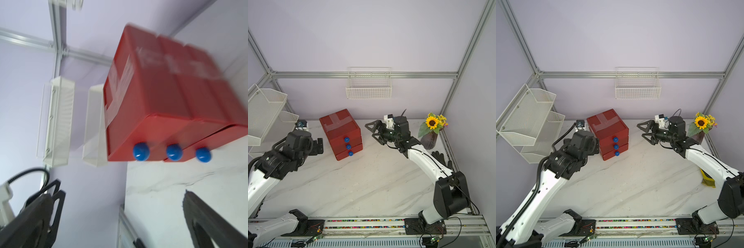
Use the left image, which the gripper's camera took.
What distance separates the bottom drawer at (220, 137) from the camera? approx. 10.3 inches
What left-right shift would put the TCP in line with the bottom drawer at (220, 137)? right by 7.7 inches
